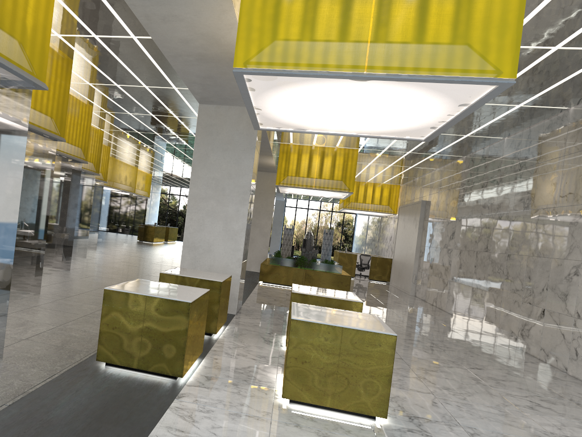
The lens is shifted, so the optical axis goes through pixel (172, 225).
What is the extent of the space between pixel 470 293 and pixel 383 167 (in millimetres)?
8470

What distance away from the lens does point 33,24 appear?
6445mm

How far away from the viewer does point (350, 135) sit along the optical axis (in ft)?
28.7

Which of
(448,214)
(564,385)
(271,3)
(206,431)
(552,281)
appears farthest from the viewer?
(448,214)

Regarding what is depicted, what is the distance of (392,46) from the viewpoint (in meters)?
5.51

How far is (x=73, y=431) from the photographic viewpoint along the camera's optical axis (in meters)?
4.90

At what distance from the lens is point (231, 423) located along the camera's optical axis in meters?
5.56

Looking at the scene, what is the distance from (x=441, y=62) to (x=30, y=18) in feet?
16.5

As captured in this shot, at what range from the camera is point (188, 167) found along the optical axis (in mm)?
32682

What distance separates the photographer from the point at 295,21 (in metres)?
5.77

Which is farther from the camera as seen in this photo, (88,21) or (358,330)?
(88,21)

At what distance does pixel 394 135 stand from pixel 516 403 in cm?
470

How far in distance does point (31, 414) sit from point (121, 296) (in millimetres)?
2133

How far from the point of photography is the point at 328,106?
23.2ft

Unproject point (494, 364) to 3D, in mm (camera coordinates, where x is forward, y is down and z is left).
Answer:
(10272, 2931, -6788)

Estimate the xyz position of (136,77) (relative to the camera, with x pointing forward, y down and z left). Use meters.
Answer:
(13.06, -4.00, 0.98)

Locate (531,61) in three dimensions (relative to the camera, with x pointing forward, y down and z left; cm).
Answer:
(889, -302, -657)

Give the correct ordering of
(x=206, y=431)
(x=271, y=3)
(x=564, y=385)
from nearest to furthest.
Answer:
1. (x=206, y=431)
2. (x=271, y=3)
3. (x=564, y=385)

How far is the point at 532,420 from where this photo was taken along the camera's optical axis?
6.95 meters

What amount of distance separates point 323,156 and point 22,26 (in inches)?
615

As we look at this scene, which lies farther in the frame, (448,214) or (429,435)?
(448,214)

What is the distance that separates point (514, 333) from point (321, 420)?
9856 mm

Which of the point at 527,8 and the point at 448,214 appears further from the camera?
the point at 448,214
